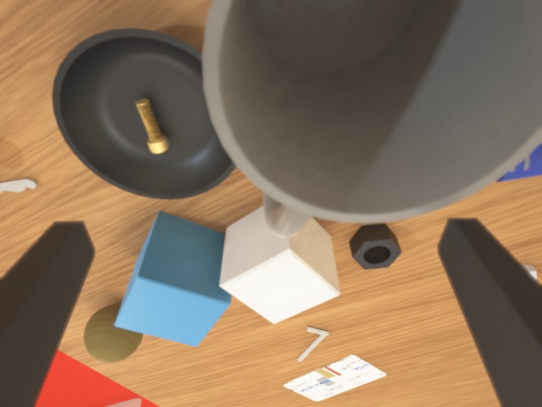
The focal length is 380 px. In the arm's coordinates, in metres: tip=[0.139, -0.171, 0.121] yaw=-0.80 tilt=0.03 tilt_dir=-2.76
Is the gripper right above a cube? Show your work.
Cube: at (278, 267)
Where the gripper would land: (268, 71)
Error right in the image ≈ 0.005 m
Error up in the image ≈ -0.079 m
Image right, in the arm's axes = (cos(yaw), sin(yaw)) = (cos(-0.80), sin(-0.80)) = (0.697, -0.717)
Image up, in the arm's axes = (-sin(yaw), cos(yaw)) = (0.717, 0.697)
Move = error right * image right + error up * image up = 0.005 * (0.697, -0.717) + (-0.079) * (0.717, 0.697) = (-0.053, -0.059) m
New position = tip + move = (0.139, -0.171) + (-0.053, -0.059) = (0.086, -0.230) m
Distance to move = sqrt((-0.053)^2 + (-0.059)^2) = 0.079 m
Lined up (within 0.02 m)? 0.079 >= 0.02, so no
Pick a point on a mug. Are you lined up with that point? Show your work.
Mug: at (373, 102)
Where the gripper would land: (268, 71)
Error right in the image ≈ 0.038 m
Error up in the image ≈ 0.005 m (measured in the arm's xy plane; from this camera angle, the point appears below the landing spot)
Image right, in the arm's axes = (cos(yaw), sin(yaw)) = (cos(-0.80), sin(-0.80)) = (0.697, -0.717)
Image up, in the arm's axes = (-sin(yaw), cos(yaw)) = (0.717, 0.697)
Move = error right * image right + error up * image up = 0.038 * (0.697, -0.717) + 0.005 * (0.717, 0.697) = (0.030, -0.024) m
New position = tip + move = (0.139, -0.171) + (0.030, -0.024) = (0.169, -0.195) m
Distance to move = sqrt(0.030^2 + (-0.024)^2) = 0.038 m
Lined up (within 0.02 m)? 0.038 >= 0.02, so no
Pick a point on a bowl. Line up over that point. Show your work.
Bowl: at (116, 121)
Where the gripper would land: (268, 71)
Error right in the image ≈ -0.072 m
Error up in the image ≈ -0.022 m
Image right, in the arm's axes = (cos(yaw), sin(yaw)) = (cos(-0.80), sin(-0.80)) = (0.697, -0.717)
Image up, in the arm's axes = (-sin(yaw), cos(yaw)) = (0.717, 0.697)
Move = error right * image right + error up * image up = -0.072 * (0.697, -0.717) + (-0.022) * (0.717, 0.697) = (-0.066, 0.036) m
New position = tip + move = (0.139, -0.171) + (-0.066, 0.036) = (0.073, -0.135) m
Distance to move = sqrt((-0.066)^2 + 0.036^2) = 0.075 m
Already lined up (within 0.02 m)? 0.075 >= 0.02, so no
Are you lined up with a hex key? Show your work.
Hex key: at (315, 342)
Where the gripper would land: (268, 71)
Error right in the image ≈ 0.039 m
Error up in the image ≈ -0.226 m
Image right, in the arm's axes = (cos(yaw), sin(yaw)) = (cos(-0.80), sin(-0.80)) = (0.697, -0.717)
Image up, in the arm's axes = (-sin(yaw), cos(yaw)) = (0.717, 0.697)
Move = error right * image right + error up * image up = 0.039 * (0.697, -0.717) + (-0.226) * (0.717, 0.697) = (-0.135, -0.185) m
New position = tip + move = (0.139, -0.171) + (-0.135, -0.185) = (0.004, -0.356) m
Distance to move = sqrt((-0.135)^2 + (-0.185)^2) = 0.229 m
Lined up (within 0.02 m)? 0.229 >= 0.02, so no
